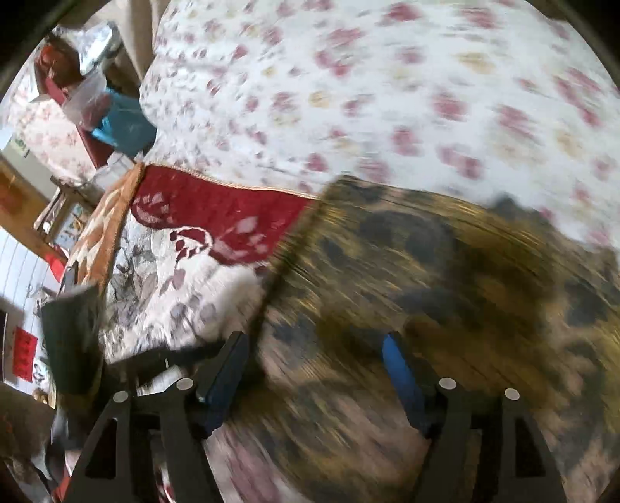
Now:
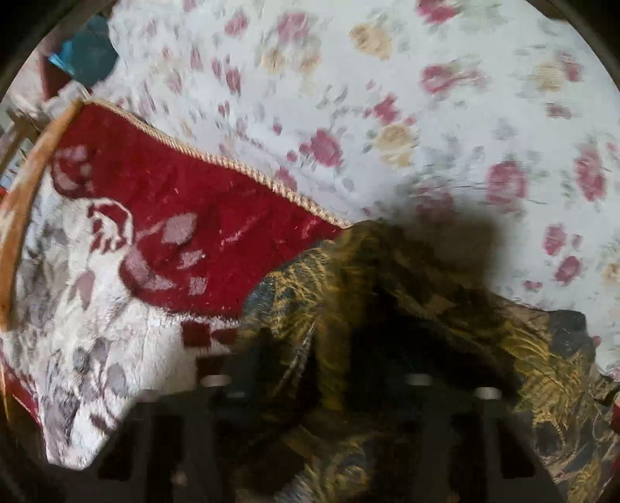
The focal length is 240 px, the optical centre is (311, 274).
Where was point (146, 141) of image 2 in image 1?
[209, 186]
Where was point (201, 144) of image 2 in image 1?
[250, 181]
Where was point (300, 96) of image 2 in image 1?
[298, 138]
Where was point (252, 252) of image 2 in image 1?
[291, 226]
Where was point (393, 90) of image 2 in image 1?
[338, 120]
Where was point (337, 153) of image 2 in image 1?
[325, 163]
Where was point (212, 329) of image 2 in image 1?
[272, 263]
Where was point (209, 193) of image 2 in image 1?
[261, 205]
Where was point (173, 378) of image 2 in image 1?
[248, 294]
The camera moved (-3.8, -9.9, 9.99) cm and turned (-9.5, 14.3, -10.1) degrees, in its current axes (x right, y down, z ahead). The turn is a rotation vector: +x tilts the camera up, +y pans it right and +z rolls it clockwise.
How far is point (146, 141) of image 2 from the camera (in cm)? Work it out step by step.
Same point in image 1: (209, 186)
Lens distortion: too large to triangulate
Estimated depth ≈ 21.6 cm
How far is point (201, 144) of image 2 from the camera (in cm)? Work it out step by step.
Same point in image 1: (250, 181)
Lens distortion: too large to triangulate
Estimated depth ≈ 22.0 cm
